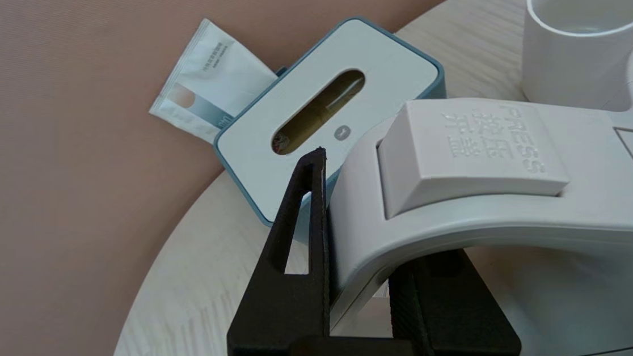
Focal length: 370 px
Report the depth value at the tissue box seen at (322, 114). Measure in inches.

12.2 in

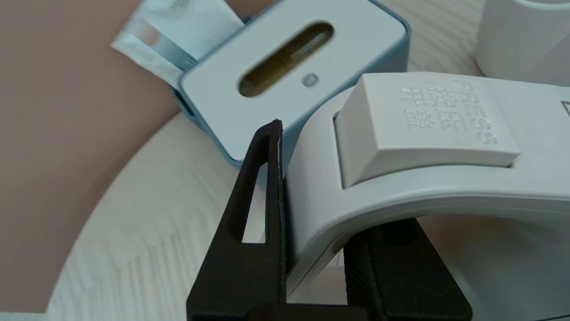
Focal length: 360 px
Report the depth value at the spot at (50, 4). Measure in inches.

11.2 in

